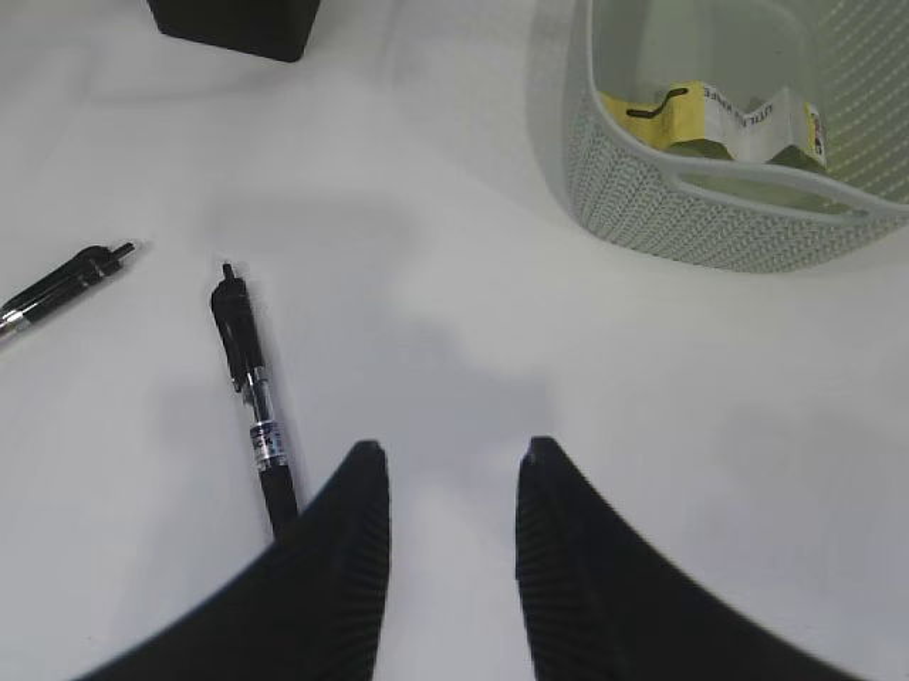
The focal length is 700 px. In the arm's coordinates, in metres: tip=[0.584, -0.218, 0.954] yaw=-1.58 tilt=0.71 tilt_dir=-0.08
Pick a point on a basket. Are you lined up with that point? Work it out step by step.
Basket: pixel (702, 212)
Spot straight below the gripper: (416, 492)
Offset right in the image ≈ 0.108 m
Offset up in the image ≈ 0.103 m
Image right, in the arm's axes = (cos(yaw), sin(yaw)) = (cos(-1.58), sin(-1.58)) = (-0.009, -1.000)
Image up, in the arm's axes = (-sin(yaw), cos(yaw)) = (1.000, -0.009)
Move = offset right × image right + offset up × image up = 0.108 × (-0.009, -1.000) + 0.103 × (1.000, -0.009) = (0.102, -0.109) m
New position = tip + move = (0.584, -0.218) + (0.102, -0.109) = (0.686, -0.327) m
Length of the move = √(0.102² + (-0.109)²) = 0.149 m
Lined up (within 0.02 m)? 0.149 ≥ 0.02, so no
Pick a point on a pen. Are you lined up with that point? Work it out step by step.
Pen: pixel (232, 308)
Spot straight below the gripper: (416, 492)
Offset right in the image ≈ -0.079 m
Offset up in the image ≈ 0.076 m
Image right, in the arm's axes = (cos(yaw), sin(yaw)) = (cos(-1.58), sin(-1.58)) = (-0.009, -1.000)
Image up, in the arm's axes = (-sin(yaw), cos(yaw)) = (1.000, -0.009)
Move = offset right × image right + offset up × image up = -0.079 × (-0.009, -1.000) + 0.076 × (1.000, -0.009) = (0.077, 0.078) m
New position = tip + move = (0.584, -0.218) + (0.077, 0.078) = (0.661, -0.140) m
Length of the move = √(0.077² + 0.078²) = 0.110 m
Lined up (within 0.02 m)? 0.110 ≥ 0.02, so no
